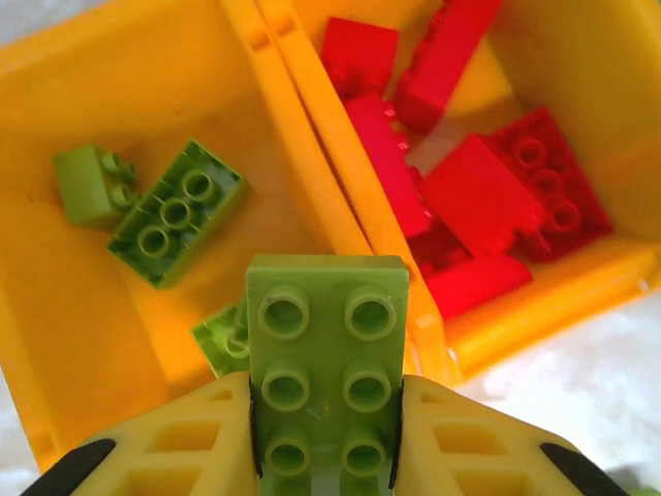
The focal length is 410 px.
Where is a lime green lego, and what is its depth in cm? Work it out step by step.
Position in the image: (170, 224)
Opposite edges: (134, 269), (222, 162)
Apparent size = sqrt((222 - 134)**2 + (269 - 162)**2) = 139 px
True size ~ 6.2 cm
Distance = focal length * true size / apparent size = 410 * 6.2 / 139 = 18.3 cm
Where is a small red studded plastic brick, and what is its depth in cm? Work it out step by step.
Position in the image: (471, 190)
Opposite edges: (443, 161), (516, 238)
Apparent size = sqrt((516 - 443)**2 + (238 - 161)**2) = 106 px
True size ~ 4.4 cm
Distance = focal length * true size / apparent size = 410 * 4.4 / 106 = 17.0 cm
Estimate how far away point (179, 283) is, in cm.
20.2
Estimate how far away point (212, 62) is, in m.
0.17
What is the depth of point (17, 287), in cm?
13.3
